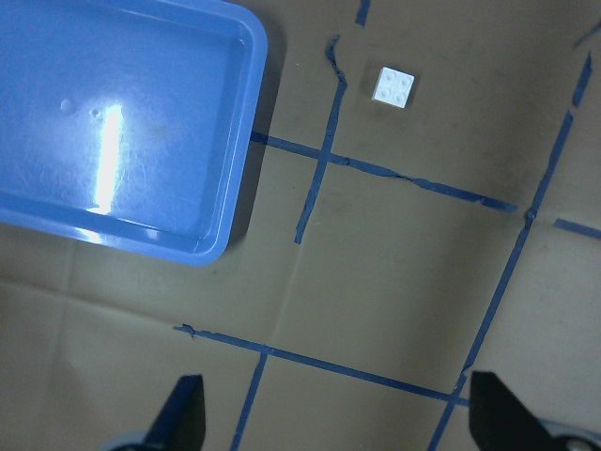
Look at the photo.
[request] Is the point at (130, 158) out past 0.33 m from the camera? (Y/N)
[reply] Y
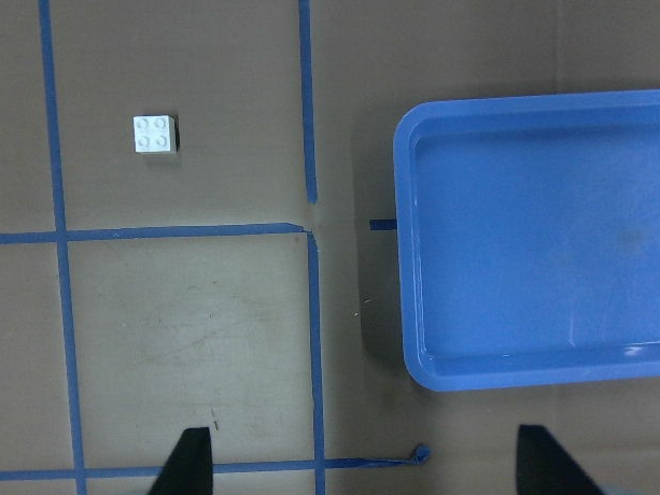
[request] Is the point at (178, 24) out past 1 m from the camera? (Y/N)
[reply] N
